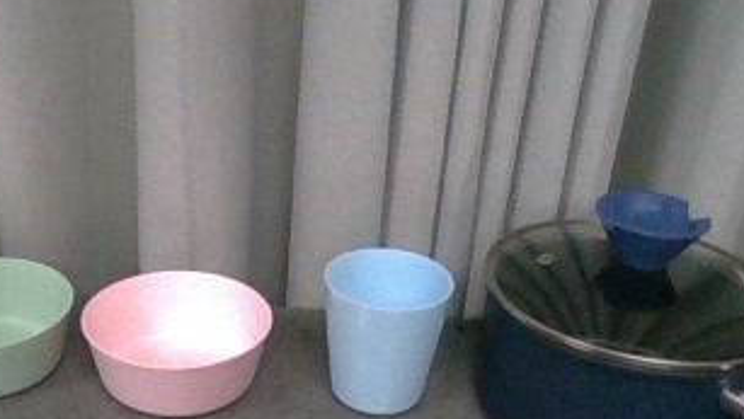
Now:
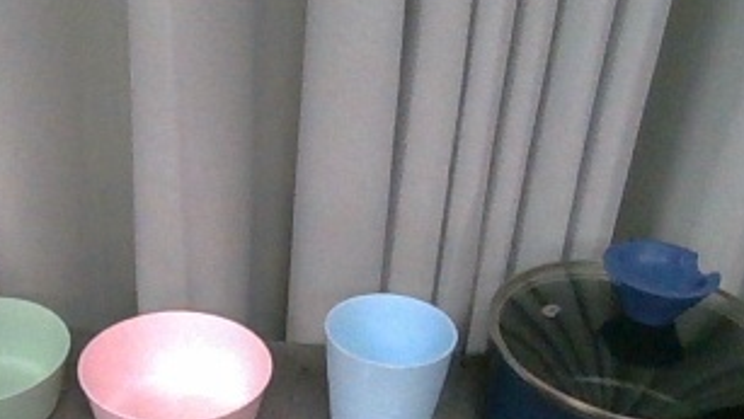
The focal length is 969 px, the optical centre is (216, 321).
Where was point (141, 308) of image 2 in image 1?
[143, 267]
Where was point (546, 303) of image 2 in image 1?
[541, 253]
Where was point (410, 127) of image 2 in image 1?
[408, 87]
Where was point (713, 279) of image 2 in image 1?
[704, 224]
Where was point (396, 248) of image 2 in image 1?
[394, 207]
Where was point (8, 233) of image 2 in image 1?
[13, 197]
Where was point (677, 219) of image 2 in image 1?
[669, 182]
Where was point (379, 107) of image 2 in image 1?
[377, 67]
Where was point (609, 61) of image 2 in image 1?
[601, 21]
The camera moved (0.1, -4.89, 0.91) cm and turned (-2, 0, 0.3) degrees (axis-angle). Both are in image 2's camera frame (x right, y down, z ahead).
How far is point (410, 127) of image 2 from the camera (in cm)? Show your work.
In image 1: (408, 87)
Lens distortion: small
Corrected for the turn = (408, 87) rotated by (2, 0, -0.3) degrees = (408, 50)
Shift in y = 50 - 127 = -77 px
Pixels from centre = 50 - 321 = -271 px
Depth = (focal length * move down - pixels from centre * move ahead) / shift = (969 * (-4.89) - (-271) * 0.91) / (-77) = (-4738.41 - (-246.61)) / (-77) = -4491.8 / (-77) = 58.3 cm
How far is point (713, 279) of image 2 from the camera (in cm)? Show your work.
In image 1: (704, 224)
Lens distortion: small
Corrected for the turn = (704, 224) rotated by (2, 0, -0.3) degrees = (705, 187)
Shift in y = 187 - 279 = -92 px
Pixels from centre = 187 - 321 = -134 px
Depth = (focal length * move down - pixels from centre * move ahead) / shift = (969 * (-4.89) - (-134) * 0.91) / (-92) = (-4738.41 - (-121.94)) / (-92) = -4616.47 / (-92) = 50.2 cm
